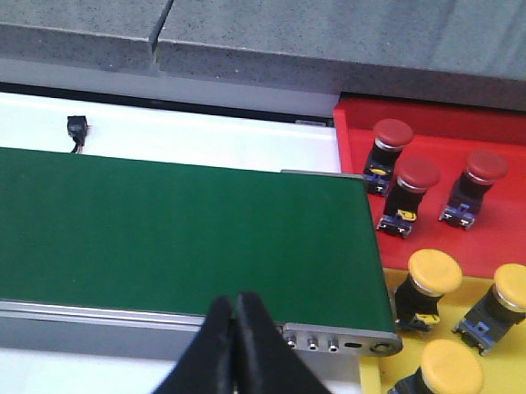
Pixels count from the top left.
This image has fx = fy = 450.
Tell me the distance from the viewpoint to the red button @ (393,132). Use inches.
approximately 17.1 in
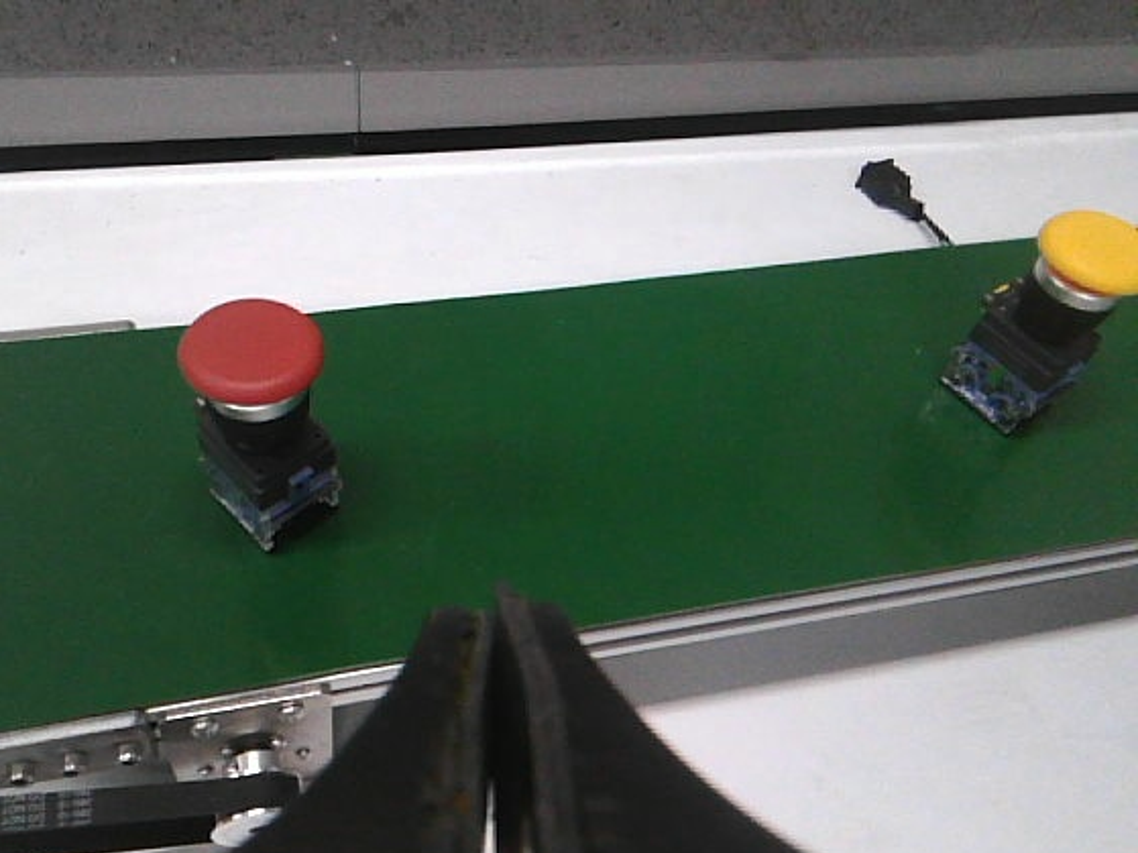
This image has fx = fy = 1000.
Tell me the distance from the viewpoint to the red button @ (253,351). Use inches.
approximately 10.3 in
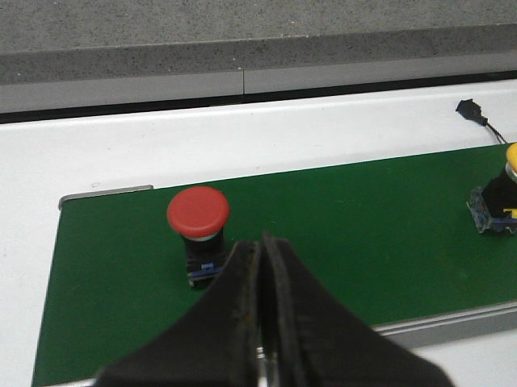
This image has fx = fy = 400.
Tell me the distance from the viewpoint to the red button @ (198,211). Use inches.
approximately 9.3 in
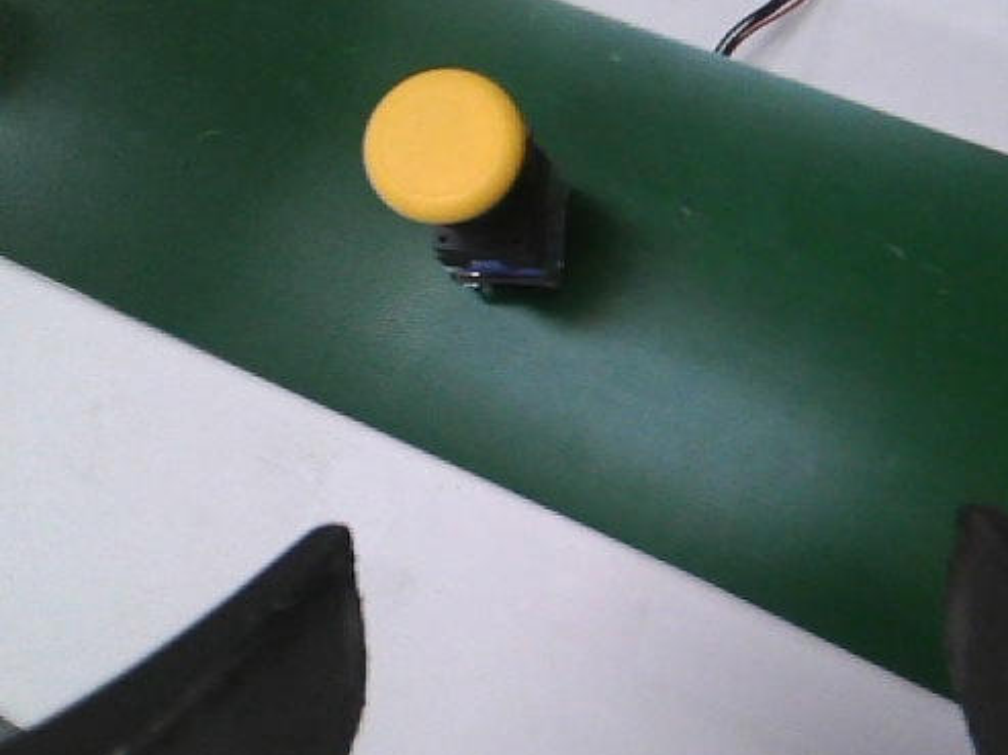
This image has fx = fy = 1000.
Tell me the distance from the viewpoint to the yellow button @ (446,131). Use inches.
approximately 8.4 in
